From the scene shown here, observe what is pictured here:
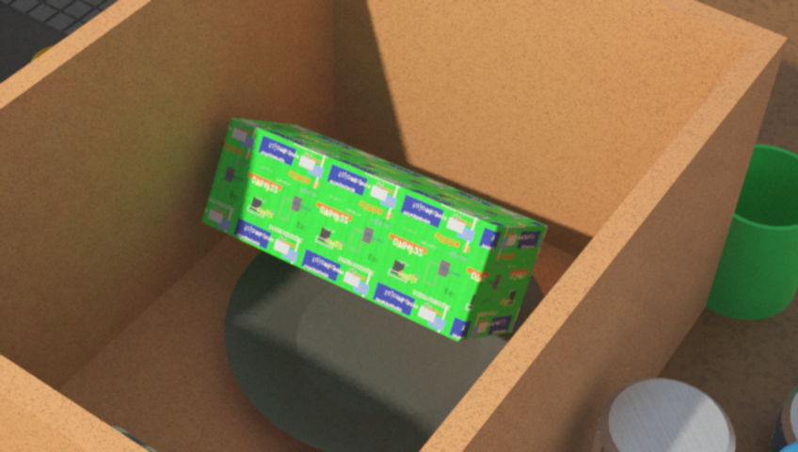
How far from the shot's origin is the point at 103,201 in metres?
0.74

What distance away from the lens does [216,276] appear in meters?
0.85

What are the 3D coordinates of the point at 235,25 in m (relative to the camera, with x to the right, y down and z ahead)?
(-0.096, -0.118, 0.778)

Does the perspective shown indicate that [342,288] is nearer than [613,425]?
No

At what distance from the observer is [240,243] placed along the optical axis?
0.88m

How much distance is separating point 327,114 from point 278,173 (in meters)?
0.15

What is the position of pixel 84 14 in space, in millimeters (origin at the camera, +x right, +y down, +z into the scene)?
(-243, -163, 1022)

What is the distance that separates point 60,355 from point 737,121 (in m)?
0.41

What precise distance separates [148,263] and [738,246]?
14.19 inches

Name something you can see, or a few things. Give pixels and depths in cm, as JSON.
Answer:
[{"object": "box", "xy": [375, 228], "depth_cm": 74.5}]

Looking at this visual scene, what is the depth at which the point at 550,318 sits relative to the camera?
55.6 centimetres

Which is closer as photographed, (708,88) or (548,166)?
(708,88)

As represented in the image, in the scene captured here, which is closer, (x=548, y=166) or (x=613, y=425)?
(x=613, y=425)

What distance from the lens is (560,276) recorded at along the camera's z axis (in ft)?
2.83

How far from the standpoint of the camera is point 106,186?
0.74 meters

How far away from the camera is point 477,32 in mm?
803

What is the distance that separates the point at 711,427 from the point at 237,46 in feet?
1.16

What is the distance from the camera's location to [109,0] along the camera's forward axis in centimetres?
103.5
